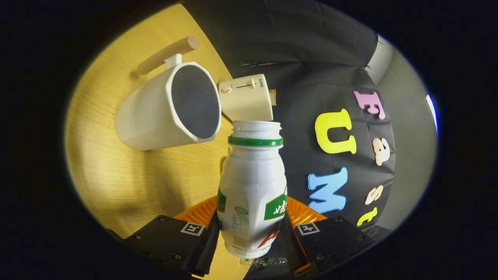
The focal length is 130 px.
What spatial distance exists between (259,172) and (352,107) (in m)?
0.97

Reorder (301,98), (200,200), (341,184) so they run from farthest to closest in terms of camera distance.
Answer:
(301,98)
(341,184)
(200,200)

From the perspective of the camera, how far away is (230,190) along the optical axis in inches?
3.31

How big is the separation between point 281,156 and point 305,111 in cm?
34.7

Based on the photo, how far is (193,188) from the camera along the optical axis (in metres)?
0.25

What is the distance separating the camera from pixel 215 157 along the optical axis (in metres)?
0.39

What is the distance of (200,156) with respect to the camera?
31.1 centimetres

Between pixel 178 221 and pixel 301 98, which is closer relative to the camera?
pixel 178 221

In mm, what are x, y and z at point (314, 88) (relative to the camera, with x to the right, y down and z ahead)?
(432, -445, 715)

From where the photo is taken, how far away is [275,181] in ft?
0.28

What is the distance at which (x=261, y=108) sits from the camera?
40.5 cm

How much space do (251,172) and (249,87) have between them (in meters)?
0.38

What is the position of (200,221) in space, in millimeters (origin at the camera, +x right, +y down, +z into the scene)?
(-41, 71, 79)

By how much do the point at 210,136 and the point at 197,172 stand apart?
19.9 centimetres

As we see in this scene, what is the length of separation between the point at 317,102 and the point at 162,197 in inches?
35.07

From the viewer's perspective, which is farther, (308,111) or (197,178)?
(308,111)

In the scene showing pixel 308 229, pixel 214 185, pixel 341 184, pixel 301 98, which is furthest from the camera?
pixel 301 98

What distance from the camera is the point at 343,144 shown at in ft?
2.08

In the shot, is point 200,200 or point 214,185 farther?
point 214,185

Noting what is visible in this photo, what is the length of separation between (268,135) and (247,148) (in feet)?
0.06

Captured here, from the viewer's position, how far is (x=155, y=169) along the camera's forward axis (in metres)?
0.16

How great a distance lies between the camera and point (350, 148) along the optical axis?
621 millimetres

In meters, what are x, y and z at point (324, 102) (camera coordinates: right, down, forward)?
(0.472, -0.319, 0.692)
